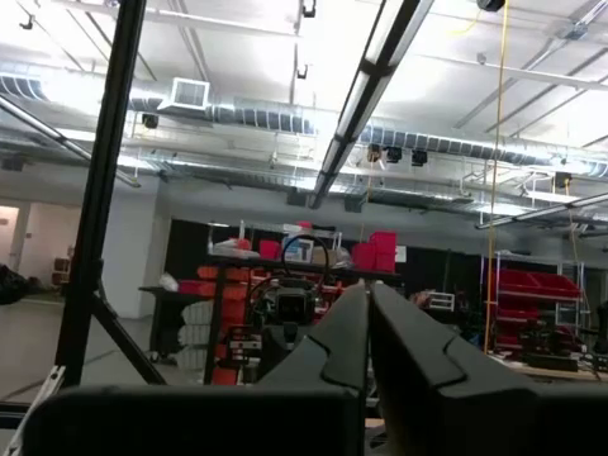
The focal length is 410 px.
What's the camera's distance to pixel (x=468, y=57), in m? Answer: 2.800 metres
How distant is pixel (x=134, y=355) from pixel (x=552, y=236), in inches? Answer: 203.4 inches
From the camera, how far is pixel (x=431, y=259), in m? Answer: 4.502 metres
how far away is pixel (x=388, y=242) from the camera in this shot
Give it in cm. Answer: 260.3 centimetres
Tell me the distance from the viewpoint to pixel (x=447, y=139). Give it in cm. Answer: 350.7 centimetres
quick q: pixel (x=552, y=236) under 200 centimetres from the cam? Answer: No
